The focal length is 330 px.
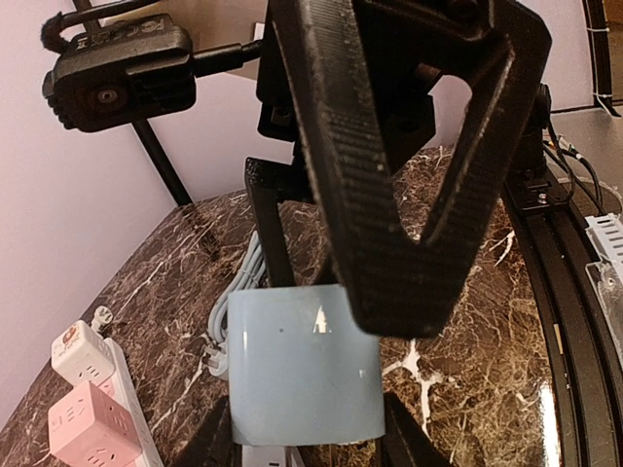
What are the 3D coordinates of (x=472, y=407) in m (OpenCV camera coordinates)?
(0.120, 0.122, 0.195)

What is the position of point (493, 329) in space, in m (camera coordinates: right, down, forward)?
(0.156, 0.078, 0.237)

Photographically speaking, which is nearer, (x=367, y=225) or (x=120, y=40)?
(x=367, y=225)

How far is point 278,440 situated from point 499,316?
0.24 m

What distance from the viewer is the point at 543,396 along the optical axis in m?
0.17

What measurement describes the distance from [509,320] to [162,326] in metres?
0.41

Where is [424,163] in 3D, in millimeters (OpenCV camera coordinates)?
(194, -113, 503)

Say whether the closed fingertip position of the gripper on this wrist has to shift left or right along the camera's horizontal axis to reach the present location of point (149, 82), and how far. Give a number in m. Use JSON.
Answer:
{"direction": "left", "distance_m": 0.053}

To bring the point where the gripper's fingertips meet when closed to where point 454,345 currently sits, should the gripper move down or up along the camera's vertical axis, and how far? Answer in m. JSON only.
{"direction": "down", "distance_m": 0.036}

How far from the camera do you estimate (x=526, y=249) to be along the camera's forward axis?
0.29 metres

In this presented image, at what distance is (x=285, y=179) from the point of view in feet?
0.49

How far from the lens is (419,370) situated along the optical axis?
239 millimetres

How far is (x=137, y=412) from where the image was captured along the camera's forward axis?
28.1 centimetres

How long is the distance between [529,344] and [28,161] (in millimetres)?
799

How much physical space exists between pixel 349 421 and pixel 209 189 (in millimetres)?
828

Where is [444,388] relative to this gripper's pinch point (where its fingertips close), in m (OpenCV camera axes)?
(0.103, 0.061, 0.124)

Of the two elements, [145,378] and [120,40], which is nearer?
[120,40]

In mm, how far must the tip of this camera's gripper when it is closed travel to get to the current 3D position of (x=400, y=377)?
176

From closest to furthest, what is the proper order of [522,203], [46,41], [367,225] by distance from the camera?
[367,225] < [46,41] < [522,203]

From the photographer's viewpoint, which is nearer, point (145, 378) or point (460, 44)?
point (460, 44)

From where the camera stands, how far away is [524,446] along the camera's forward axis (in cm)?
15.4

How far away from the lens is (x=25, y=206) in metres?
0.48

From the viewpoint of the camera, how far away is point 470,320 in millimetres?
254

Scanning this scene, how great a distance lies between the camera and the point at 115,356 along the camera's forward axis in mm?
347

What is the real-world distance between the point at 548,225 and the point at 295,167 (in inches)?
12.05

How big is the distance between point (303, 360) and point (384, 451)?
0.131ft

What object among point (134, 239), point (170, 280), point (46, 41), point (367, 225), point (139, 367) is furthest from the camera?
point (134, 239)
